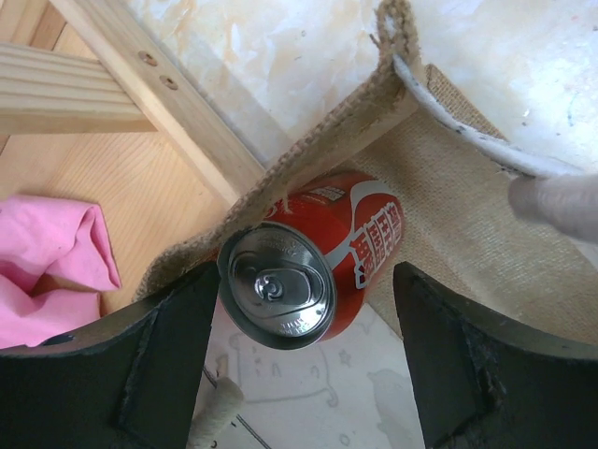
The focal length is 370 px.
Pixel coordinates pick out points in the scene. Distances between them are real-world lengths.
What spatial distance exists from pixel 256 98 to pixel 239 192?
0.257 feet

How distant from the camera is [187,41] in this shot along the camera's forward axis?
0.256m

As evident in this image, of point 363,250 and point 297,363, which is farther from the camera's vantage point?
point 297,363

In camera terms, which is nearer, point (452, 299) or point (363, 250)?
point (452, 299)

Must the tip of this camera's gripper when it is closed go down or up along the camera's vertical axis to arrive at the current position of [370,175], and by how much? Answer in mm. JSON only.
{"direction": "up", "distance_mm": 50}

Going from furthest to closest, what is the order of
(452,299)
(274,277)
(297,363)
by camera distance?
(297,363) → (274,277) → (452,299)

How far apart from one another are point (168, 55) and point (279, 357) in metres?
0.245

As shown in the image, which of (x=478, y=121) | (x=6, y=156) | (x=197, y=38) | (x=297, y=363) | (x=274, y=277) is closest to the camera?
(x=274, y=277)

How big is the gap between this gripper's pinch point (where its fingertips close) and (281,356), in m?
0.170

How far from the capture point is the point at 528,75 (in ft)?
0.641

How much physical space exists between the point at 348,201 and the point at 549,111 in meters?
0.124

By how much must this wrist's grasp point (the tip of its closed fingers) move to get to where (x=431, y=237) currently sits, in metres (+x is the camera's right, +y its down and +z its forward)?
(0.080, -0.011, 0.082)

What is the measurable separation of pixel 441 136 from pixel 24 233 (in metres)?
0.337

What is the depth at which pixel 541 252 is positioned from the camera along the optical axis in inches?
8.33

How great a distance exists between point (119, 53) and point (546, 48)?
0.788 ft

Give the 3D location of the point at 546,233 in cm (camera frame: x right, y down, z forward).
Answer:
(14.0, 0.5, 20.8)

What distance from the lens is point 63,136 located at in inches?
12.07

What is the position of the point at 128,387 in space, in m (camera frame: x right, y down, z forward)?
(-0.037, 0.034, 0.076)

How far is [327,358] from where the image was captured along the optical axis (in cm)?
27.9

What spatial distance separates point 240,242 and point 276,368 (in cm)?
18.5

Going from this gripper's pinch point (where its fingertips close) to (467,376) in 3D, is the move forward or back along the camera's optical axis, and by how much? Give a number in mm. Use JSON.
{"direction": "back", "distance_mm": 68}

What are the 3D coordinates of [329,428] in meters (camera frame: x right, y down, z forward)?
(0.021, 0.166, 0.296)

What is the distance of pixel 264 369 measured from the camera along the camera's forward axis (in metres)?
0.302

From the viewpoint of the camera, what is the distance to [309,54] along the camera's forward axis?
231 mm

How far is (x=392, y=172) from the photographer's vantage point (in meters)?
0.229

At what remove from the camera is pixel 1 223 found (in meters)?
0.303

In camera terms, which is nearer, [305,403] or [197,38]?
[197,38]
